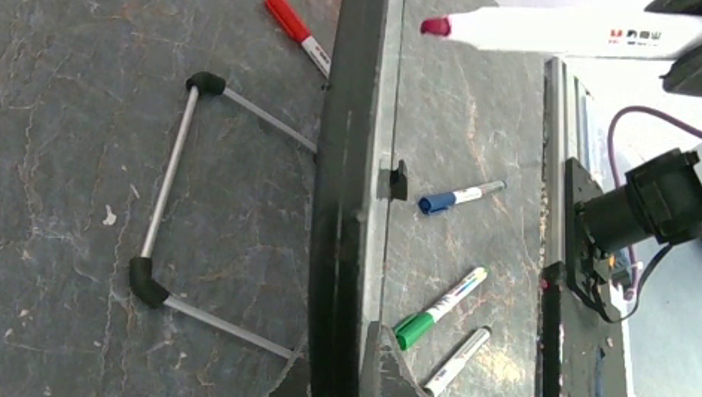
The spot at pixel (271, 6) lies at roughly 19 inches from the camera.
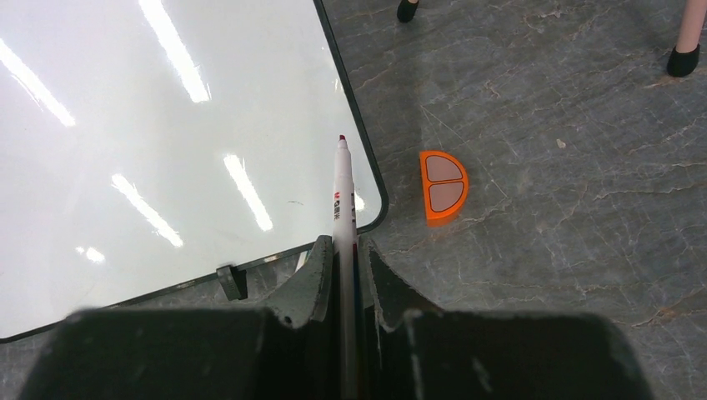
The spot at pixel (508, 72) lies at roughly 14 inches from the camera.
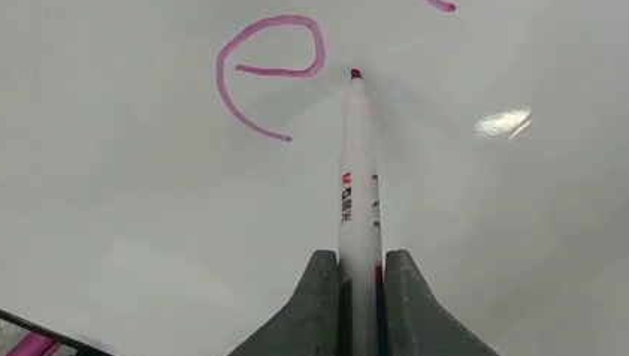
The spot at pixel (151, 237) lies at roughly 10 inches from the camera.
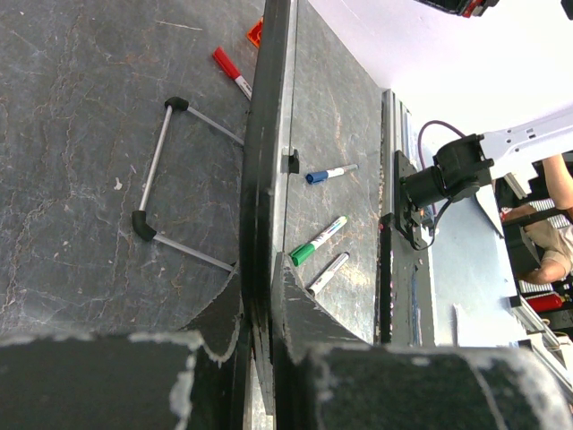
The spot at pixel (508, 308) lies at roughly 37 inches from the camera.
